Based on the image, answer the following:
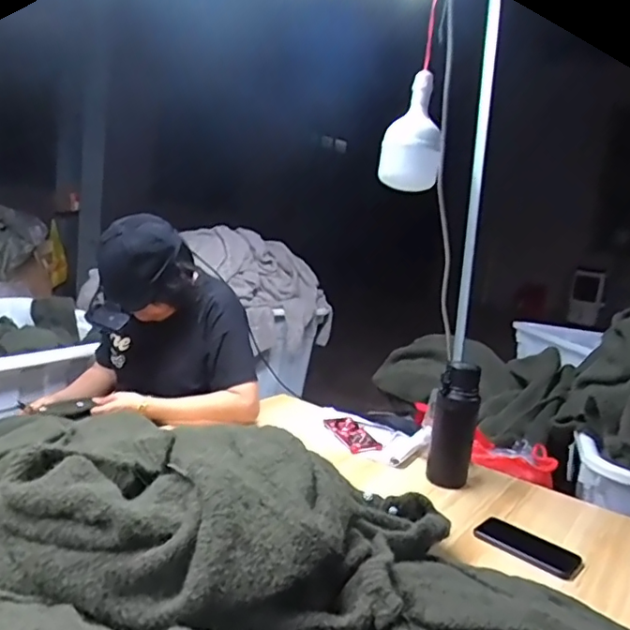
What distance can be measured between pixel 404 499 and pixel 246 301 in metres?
1.465

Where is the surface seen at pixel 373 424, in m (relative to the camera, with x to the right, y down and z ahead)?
(0.140, 0.262, 1.348)

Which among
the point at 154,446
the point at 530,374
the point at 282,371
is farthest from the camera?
the point at 282,371

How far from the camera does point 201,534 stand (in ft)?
1.928

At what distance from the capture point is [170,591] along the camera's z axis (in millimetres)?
566

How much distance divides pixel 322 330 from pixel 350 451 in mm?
1258

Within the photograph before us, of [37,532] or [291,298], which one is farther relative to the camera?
[291,298]

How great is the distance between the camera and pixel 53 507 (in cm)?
58.2

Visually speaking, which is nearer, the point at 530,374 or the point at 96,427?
the point at 96,427

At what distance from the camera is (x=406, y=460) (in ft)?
3.855

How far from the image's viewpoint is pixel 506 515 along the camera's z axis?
96.0 centimetres

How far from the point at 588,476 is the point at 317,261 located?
1361 millimetres

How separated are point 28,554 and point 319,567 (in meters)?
0.304

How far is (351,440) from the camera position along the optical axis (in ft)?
4.039

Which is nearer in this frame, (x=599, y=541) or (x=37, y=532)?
(x=37, y=532)

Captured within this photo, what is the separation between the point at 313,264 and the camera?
236.8 cm

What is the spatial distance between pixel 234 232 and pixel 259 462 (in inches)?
71.06

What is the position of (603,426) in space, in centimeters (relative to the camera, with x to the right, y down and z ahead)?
(59.9, 23.1, 116.8)

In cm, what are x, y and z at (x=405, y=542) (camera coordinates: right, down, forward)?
(12.5, 31.3, 77.5)

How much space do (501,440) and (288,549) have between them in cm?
90.1

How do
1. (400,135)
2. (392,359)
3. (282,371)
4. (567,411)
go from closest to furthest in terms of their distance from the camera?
(400,135) → (567,411) → (392,359) → (282,371)

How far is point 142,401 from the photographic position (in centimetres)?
120.9

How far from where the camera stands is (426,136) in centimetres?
108.5
